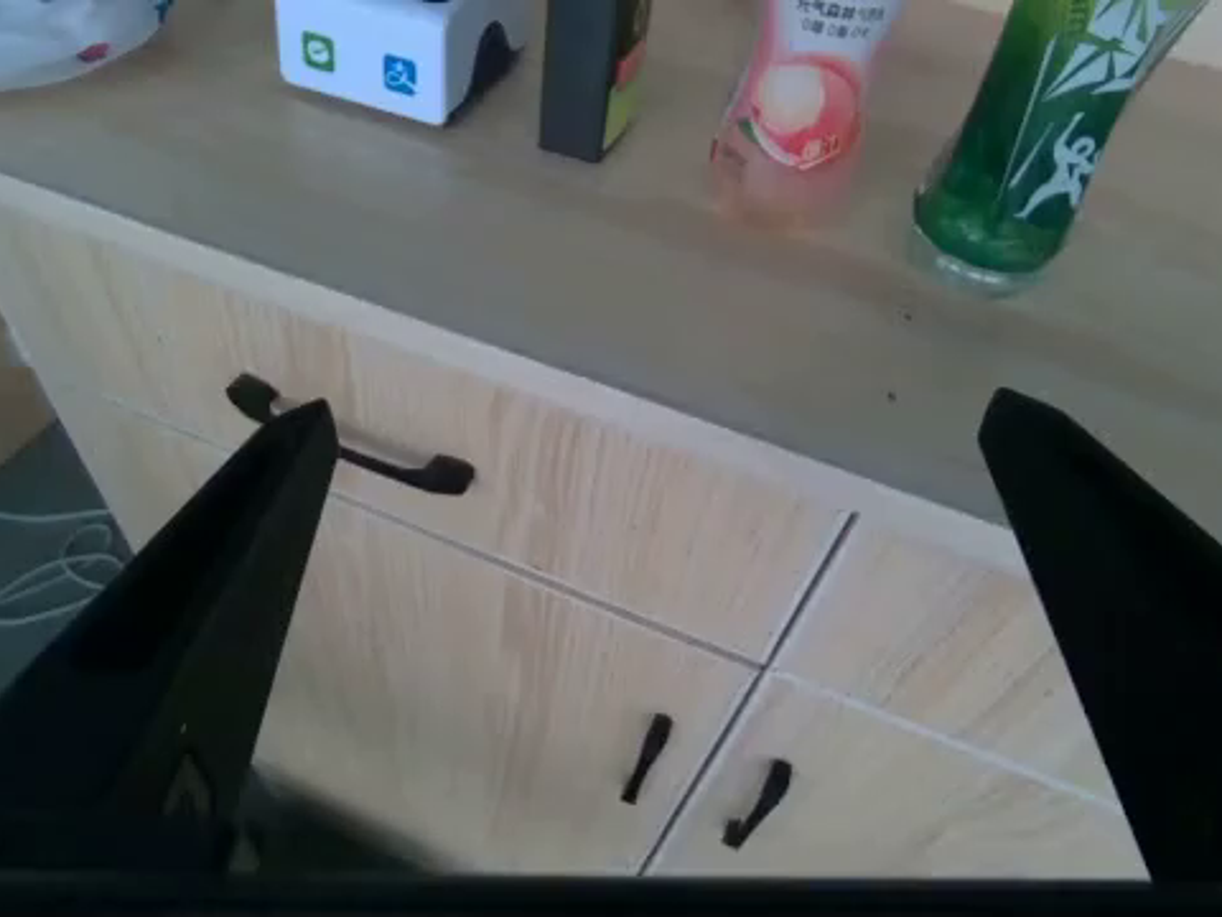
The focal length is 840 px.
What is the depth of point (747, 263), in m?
0.38
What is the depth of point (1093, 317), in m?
0.39
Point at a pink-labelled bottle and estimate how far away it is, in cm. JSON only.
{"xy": [785, 154], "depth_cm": 36.1}
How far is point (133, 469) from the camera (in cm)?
54.0
